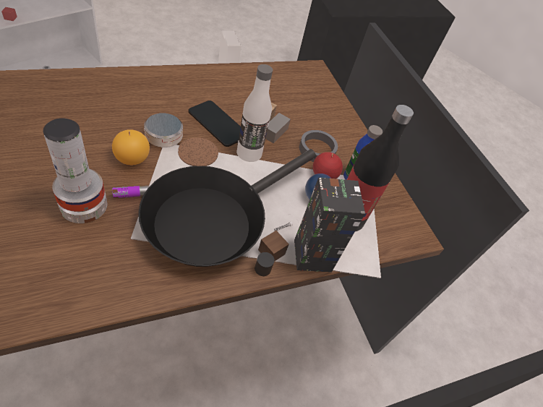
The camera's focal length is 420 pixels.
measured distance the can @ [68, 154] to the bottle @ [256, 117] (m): 0.37
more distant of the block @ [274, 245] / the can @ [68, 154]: block
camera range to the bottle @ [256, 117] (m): 0.88
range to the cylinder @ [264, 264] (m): 0.78
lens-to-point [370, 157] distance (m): 0.76
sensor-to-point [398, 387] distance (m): 1.48
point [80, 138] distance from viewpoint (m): 0.70
